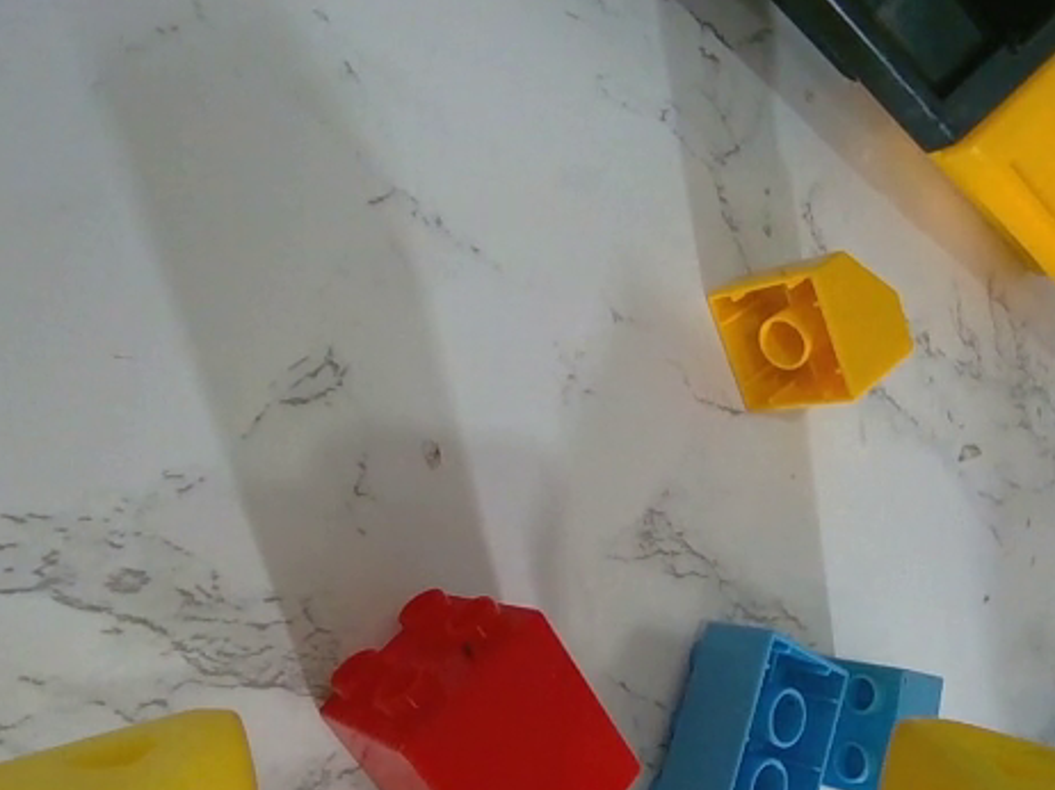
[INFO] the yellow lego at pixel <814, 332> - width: 0.04 m
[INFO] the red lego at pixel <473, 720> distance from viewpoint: 0.14 m
